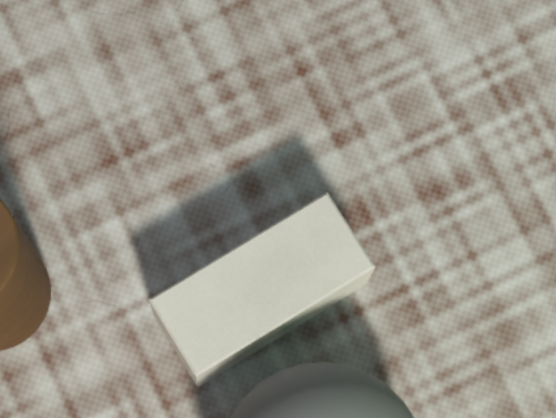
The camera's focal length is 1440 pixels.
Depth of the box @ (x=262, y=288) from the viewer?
46.9 centimeters
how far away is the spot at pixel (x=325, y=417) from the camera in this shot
43.0 centimeters
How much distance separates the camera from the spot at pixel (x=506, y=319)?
50.4 centimeters
